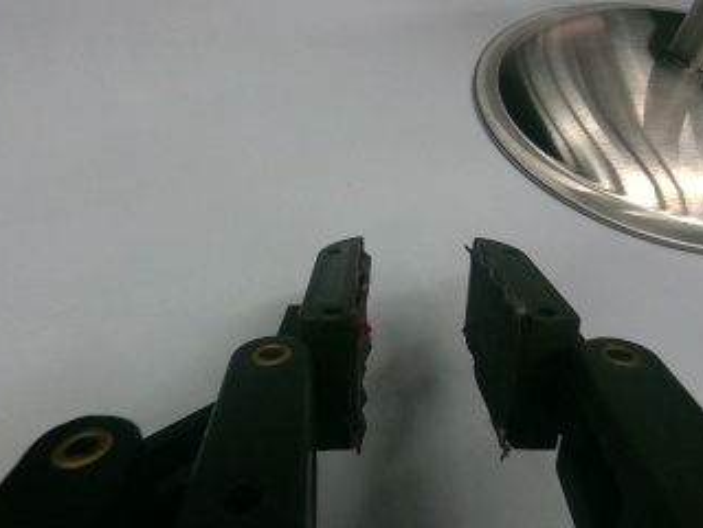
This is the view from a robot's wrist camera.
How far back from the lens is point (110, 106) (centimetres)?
Roughly 18.6 cm.
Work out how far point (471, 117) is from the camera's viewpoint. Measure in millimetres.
Somewhere near 174 mm.
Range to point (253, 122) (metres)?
Roughly 0.177 m from the viewpoint.
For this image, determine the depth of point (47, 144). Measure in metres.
Estimated at 0.173 m.
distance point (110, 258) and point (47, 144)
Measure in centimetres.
That's roughly 6.4 cm.
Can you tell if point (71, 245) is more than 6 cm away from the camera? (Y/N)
Y.
